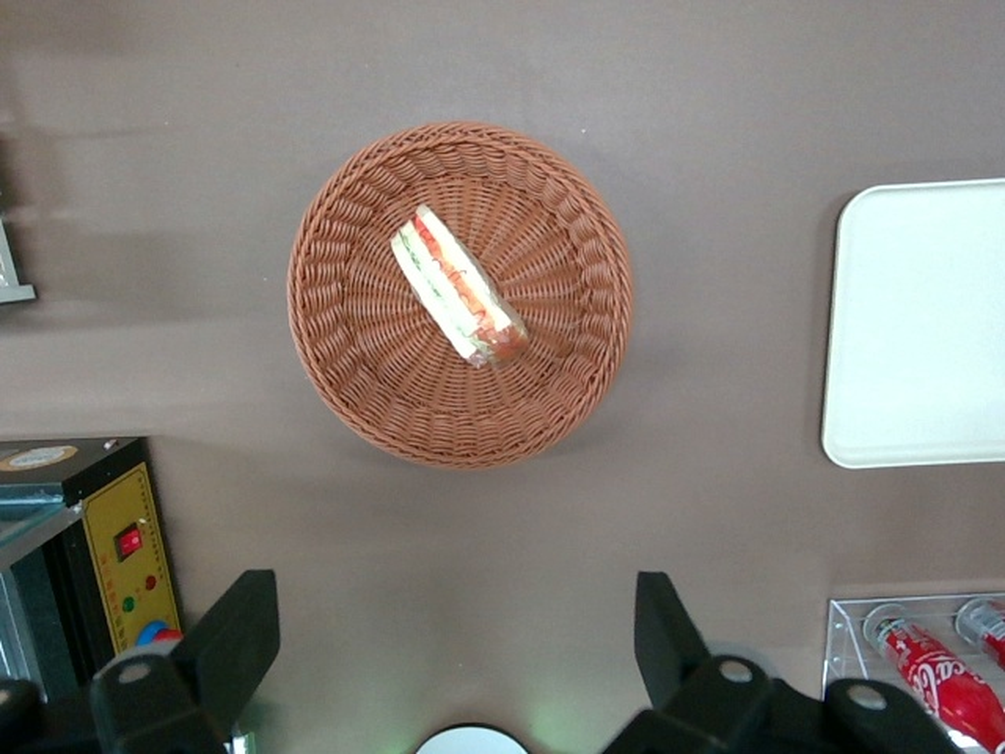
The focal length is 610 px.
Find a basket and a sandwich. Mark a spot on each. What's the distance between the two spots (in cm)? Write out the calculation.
Basket: pixel (339, 363), depth: about 55.4 cm
Sandwich: pixel (459, 288), depth: about 46.5 cm
Offset across the image: about 12.8 cm
Depth offset = 55.4 - 46.5 = 8.9 cm
Total distance = sqrt(offset across the image^2 + depth offset^2) = sqrt(12.8^2 + 8.9^2) = 15.6 cm
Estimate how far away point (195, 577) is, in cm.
64.5
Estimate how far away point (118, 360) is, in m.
0.588
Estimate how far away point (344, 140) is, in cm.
53.6
